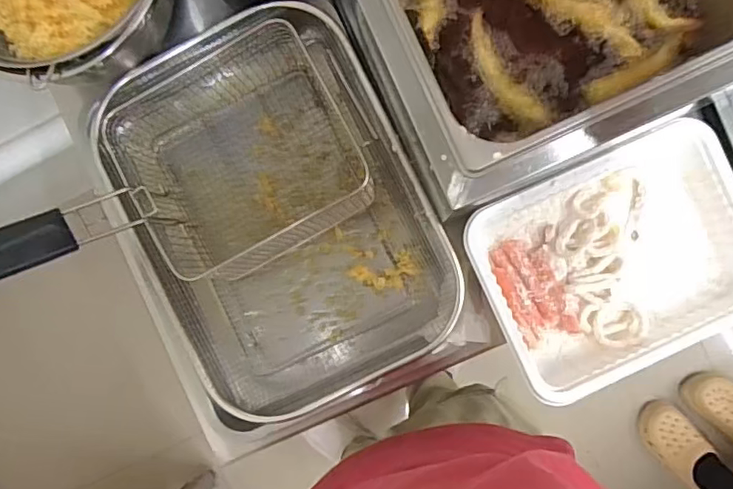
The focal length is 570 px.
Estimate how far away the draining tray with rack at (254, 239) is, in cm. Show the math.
Edges: (186, 42), (359, 389)
Real size ≈ 39.9 cm
Apparent size = √((359 - 186)² + (389 - 42)²) = 388 px
Depth = focal length · real size / apparent size = 570 · 39.9 / 388 = 58.6 cm
